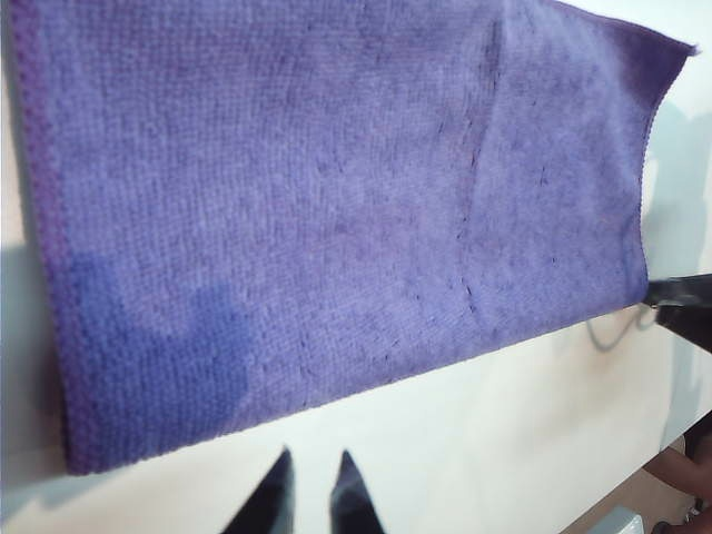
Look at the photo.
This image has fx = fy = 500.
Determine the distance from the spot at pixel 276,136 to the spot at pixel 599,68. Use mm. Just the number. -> 169
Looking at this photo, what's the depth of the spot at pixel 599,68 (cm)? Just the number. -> 23.0
